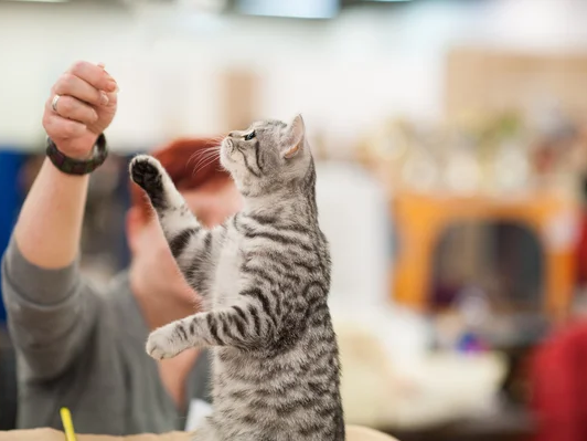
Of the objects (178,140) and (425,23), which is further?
(425,23)

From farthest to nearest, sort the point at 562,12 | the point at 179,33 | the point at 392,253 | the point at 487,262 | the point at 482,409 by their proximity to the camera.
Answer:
the point at 562,12
the point at 487,262
the point at 392,253
the point at 482,409
the point at 179,33

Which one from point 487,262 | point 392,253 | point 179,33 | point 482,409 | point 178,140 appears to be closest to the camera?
point 178,140

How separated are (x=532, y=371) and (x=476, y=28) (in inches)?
163

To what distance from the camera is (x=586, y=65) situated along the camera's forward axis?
19.4 ft

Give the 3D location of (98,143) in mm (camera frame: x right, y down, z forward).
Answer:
(-149, -59, 554)

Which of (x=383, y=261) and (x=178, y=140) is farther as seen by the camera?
(x=383, y=261)

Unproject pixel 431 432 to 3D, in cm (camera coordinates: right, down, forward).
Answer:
(48, 73, 249)

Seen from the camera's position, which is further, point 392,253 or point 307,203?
point 392,253

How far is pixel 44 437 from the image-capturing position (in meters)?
0.50

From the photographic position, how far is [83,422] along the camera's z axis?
557mm

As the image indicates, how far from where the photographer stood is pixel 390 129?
11.5 ft

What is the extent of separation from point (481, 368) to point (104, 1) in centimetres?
213

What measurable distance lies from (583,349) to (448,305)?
2095mm

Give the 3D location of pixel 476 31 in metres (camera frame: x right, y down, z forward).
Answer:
(1.52, -1.57, 6.01)

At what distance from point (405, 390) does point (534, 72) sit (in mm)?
4106

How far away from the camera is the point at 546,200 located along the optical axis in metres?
3.86

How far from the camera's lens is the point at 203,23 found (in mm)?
1268

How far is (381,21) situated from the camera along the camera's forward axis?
15.3ft

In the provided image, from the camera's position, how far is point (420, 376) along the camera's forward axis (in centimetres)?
260

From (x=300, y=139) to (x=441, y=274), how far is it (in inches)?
168

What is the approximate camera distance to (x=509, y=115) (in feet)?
12.0

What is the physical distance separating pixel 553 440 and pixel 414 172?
1.71m
